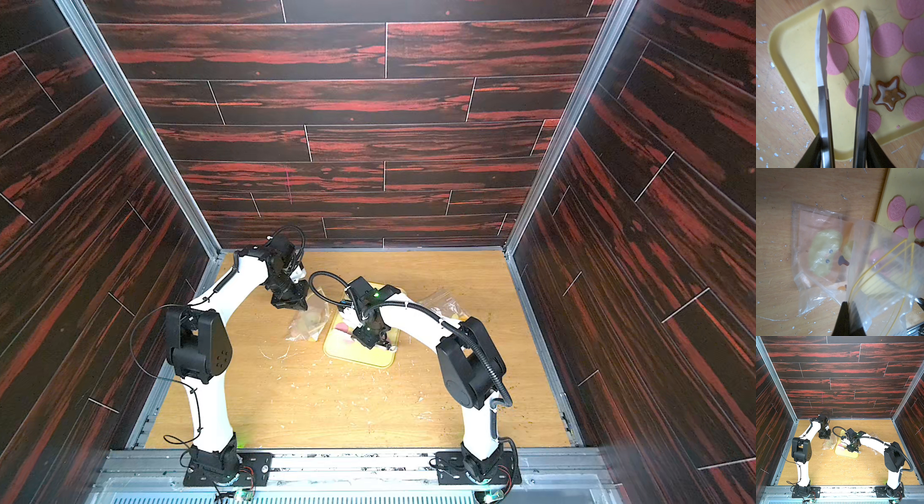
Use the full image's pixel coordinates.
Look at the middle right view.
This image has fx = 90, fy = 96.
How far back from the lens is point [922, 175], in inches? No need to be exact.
Estimated at 7 inches.
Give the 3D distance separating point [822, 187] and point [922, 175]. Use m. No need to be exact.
It's about 0.19 metres.
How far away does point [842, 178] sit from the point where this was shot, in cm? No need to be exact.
Somewhere near 14 centimetres.
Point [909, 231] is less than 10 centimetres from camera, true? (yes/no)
no
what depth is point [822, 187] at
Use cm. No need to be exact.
Somewhere near 14 centimetres.
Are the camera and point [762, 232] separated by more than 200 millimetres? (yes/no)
no
